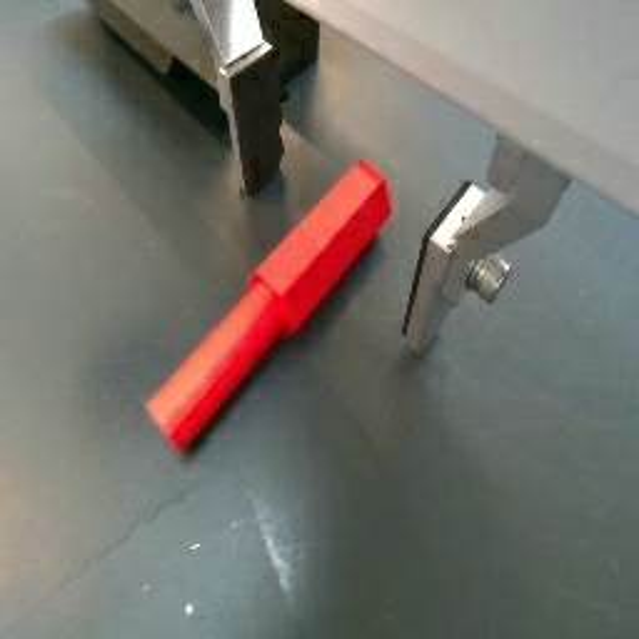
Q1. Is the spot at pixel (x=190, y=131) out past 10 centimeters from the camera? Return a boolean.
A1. True

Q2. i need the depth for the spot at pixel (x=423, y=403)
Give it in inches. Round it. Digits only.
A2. 5

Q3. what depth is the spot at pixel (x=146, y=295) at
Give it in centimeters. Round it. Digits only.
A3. 15

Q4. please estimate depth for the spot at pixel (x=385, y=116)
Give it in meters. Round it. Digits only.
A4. 0.19

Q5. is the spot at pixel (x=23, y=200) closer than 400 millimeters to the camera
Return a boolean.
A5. True

